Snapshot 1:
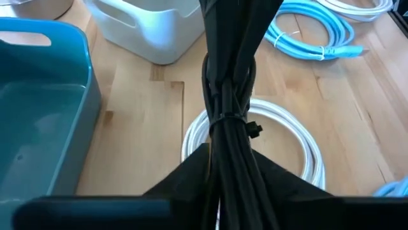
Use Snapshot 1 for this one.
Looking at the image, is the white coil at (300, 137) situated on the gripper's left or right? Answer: Right
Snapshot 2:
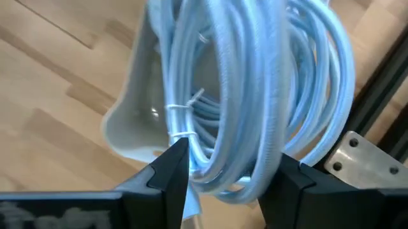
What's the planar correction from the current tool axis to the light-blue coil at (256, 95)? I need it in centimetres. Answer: 1.0 centimeters right; 3.5 centimeters up
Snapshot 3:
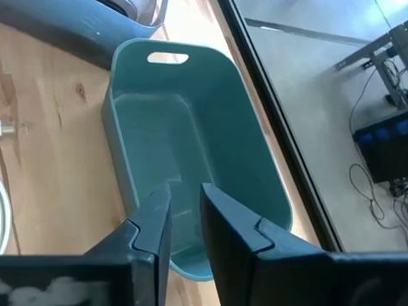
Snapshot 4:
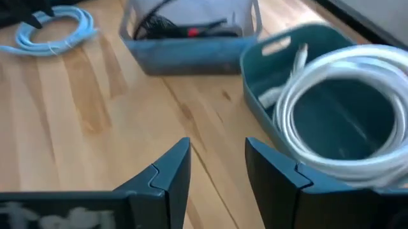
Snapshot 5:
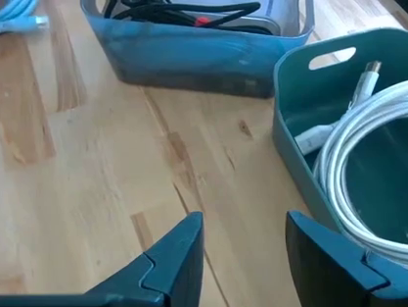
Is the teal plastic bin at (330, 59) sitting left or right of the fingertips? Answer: Right
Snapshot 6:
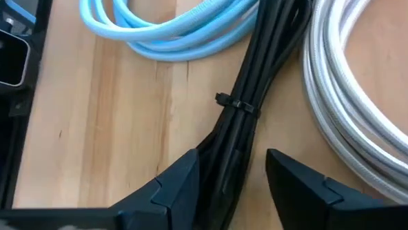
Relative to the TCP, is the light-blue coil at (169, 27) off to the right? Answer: No
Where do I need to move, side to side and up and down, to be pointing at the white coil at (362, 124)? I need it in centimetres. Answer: 4.6 centimeters right; 2.5 centimeters up
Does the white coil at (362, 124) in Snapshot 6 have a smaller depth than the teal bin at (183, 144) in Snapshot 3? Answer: Yes
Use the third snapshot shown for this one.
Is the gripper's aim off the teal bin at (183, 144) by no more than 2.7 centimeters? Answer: No
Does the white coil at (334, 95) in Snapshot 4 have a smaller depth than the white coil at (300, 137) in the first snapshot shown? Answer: No
